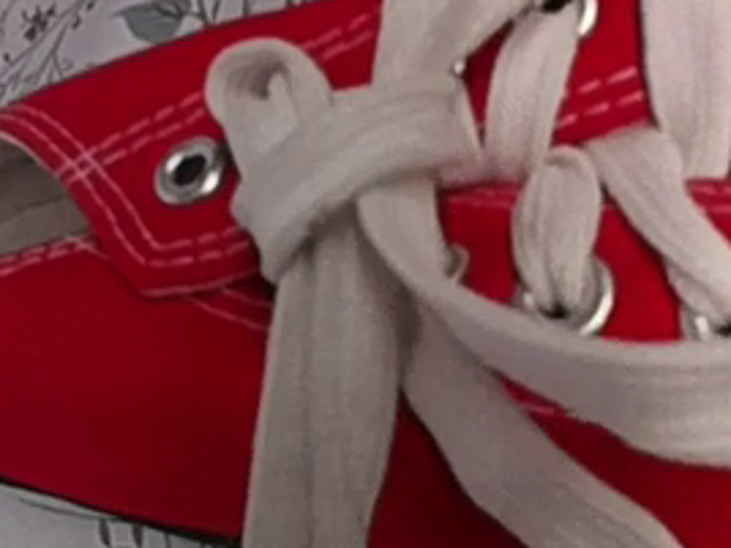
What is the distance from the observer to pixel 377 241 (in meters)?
0.09

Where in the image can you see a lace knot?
(323,167)

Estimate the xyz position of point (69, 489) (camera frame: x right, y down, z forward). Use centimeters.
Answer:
(-3.9, 2.8, 11.7)

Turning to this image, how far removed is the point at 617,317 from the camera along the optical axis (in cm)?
7.7

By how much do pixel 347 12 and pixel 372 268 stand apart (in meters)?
0.04

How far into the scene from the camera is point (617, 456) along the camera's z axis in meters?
0.08

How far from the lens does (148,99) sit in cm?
11.7

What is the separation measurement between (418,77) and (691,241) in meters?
0.03

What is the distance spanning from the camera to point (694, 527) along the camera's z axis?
73mm

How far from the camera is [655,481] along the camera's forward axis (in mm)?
75

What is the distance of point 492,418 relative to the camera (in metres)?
0.08

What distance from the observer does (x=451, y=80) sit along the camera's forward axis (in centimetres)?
9.4

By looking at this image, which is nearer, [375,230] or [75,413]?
[375,230]

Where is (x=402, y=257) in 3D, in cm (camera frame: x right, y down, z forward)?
(0.3, -0.1, 8.3)

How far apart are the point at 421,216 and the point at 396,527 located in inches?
1.23

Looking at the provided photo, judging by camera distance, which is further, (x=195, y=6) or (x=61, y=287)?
(x=195, y=6)

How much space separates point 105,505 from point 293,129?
5.6 centimetres
